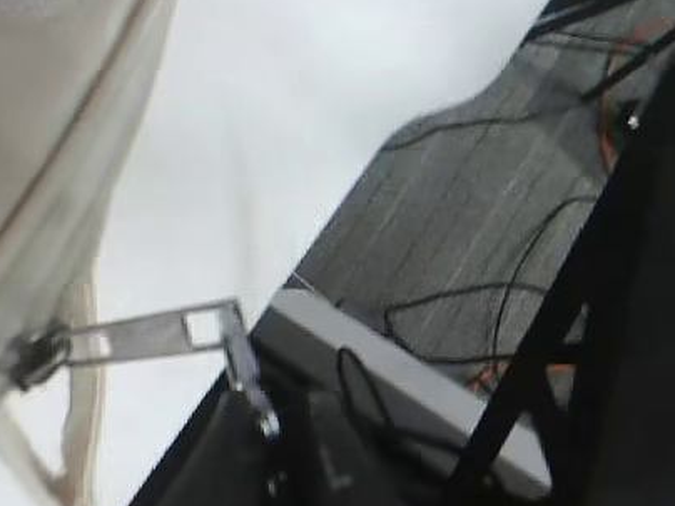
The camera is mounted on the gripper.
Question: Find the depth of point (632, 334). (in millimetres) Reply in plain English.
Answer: In camera coordinates, point (632, 334) has a depth of 414 mm.

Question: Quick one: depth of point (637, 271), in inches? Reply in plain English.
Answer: The distance from the camera to point (637, 271) is 15.8 in.

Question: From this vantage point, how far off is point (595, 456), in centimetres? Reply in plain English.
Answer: Relative to the camera, point (595, 456) sits at a depth of 43.5 cm.

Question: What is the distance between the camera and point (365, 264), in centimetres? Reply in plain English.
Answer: Along the camera's viewing axis, point (365, 264) is 136.4 cm out.

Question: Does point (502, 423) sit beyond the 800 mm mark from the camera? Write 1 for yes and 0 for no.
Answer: 0

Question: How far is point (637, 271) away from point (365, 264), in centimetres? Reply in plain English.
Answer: The Euclidean distance from point (637, 271) to point (365, 264) measures 96.8 cm.

